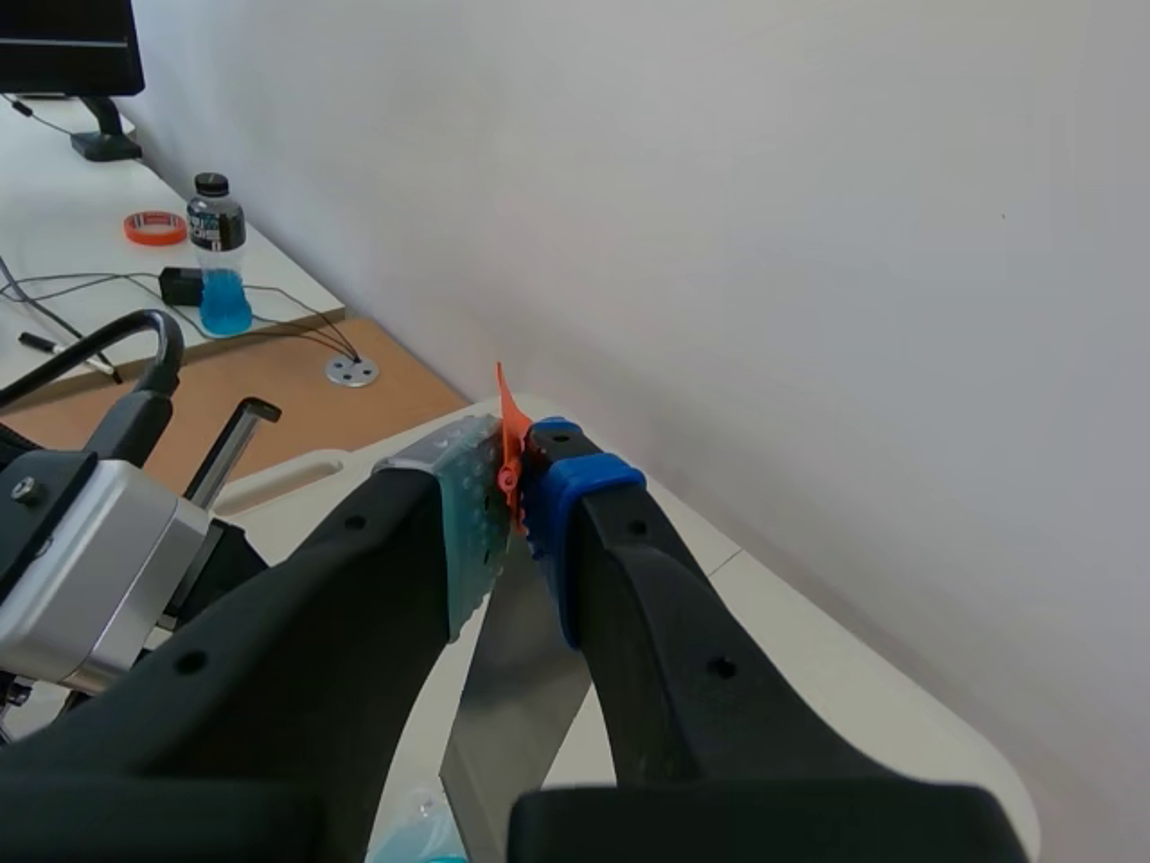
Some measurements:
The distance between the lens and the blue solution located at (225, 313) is 992 mm.
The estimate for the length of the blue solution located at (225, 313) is 91 mm.
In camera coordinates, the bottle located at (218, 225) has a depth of 898 mm.
